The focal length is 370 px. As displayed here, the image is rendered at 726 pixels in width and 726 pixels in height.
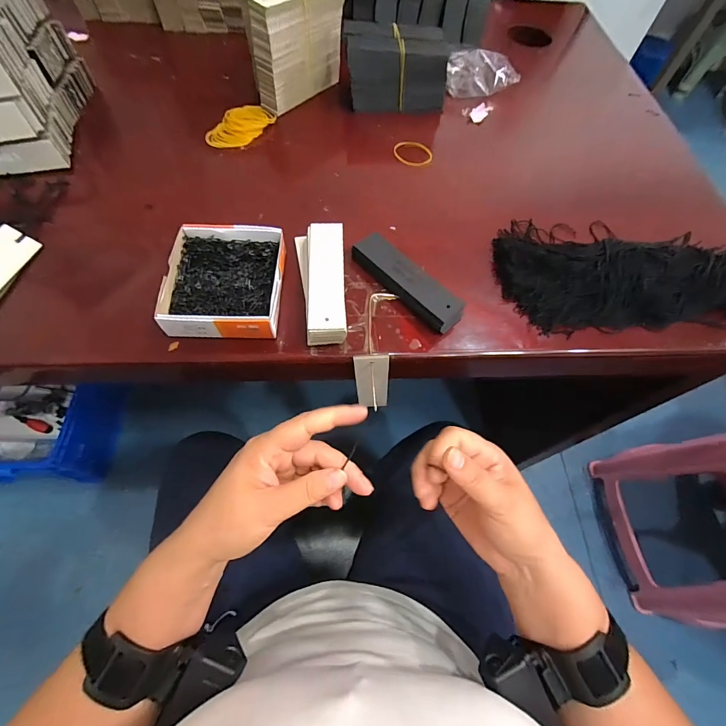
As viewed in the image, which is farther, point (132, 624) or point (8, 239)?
point (8, 239)

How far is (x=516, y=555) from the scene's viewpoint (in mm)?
263

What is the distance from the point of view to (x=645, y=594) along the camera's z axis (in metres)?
0.87

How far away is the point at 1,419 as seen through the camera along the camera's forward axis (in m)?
0.87

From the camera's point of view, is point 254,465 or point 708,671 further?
point 708,671

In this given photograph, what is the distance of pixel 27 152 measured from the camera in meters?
0.41

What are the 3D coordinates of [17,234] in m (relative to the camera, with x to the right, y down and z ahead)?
(-0.340, -0.126, 0.365)

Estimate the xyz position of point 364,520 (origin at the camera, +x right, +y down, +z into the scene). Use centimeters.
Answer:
(0.3, 24.6, 58.2)

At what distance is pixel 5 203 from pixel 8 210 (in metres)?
0.01

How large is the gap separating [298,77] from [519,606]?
2.069 feet

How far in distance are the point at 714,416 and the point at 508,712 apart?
1284 millimetres

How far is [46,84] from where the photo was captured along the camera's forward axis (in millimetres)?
419

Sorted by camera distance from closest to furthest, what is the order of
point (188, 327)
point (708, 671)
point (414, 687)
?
point (414, 687)
point (188, 327)
point (708, 671)

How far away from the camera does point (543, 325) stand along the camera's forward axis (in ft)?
1.20

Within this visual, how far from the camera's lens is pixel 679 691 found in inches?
33.05

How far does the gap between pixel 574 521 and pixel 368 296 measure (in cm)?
94.3

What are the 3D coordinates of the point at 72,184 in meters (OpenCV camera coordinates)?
(-0.335, -0.206, 0.428)

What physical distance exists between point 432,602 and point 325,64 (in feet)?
2.32

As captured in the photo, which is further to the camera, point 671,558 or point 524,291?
point 671,558

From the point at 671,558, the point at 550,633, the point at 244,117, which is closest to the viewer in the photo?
the point at 550,633

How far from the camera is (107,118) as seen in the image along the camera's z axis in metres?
0.52

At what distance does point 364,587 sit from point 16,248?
0.49m

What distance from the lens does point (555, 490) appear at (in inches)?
39.20
